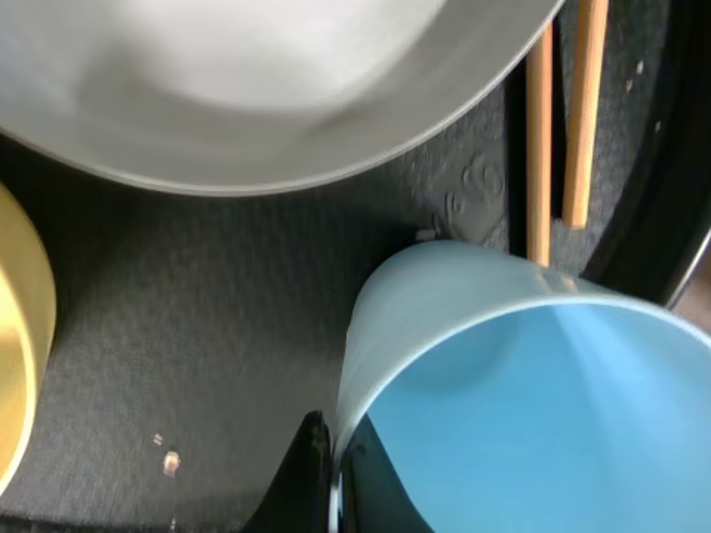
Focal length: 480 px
Going straight from the blue cup at 563,415 to the spot at 135,61 covers 143mm.
Along the camera's viewing axis, the round black tray at 239,313 is 153mm out.
Out of the spot at 135,61 and the spot at 634,403, the one further from the camera is the spot at 135,61.
The real-world distance between the spot at 618,397 and the round black tray at 239,313 is approximately 107mm.
From the camera's viewpoint, the closer of the spot at 662,369 and the spot at 197,120 is the spot at 662,369.
In the real scene, the spot at 634,403 and the spot at 294,108 are separated by 109mm, point to point.
The distance between the camera and the blue cup at 563,415 comes out to 122mm.
Along the camera's viewing axis, the spot at 294,108 is 132mm out.
